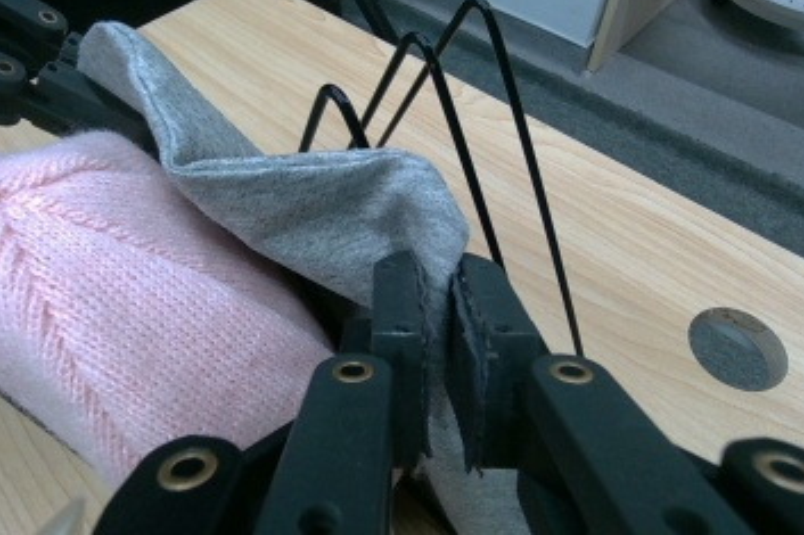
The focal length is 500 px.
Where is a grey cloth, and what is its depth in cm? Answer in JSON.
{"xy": [326, 210], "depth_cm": 9.6}
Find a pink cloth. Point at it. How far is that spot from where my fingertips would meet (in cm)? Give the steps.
Where the fingertips would meet: pixel (429, 299), depth ≈ 11.2 cm
Pink cloth: pixel (137, 328), depth ≈ 8.4 cm
Forward = object depth − fingertip depth = 8.4 − 11.2 = -2.8 cm
Right of the fingertips ≈ -5.2 cm
Down from the fingertips ≈ 0.3 cm
Distance = √(forward² + right² + down²) = √((-2.8)² + (-5.2)² + 0.3²) = 5.9 cm
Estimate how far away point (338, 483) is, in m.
0.052
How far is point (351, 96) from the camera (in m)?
0.400
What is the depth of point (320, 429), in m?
0.059
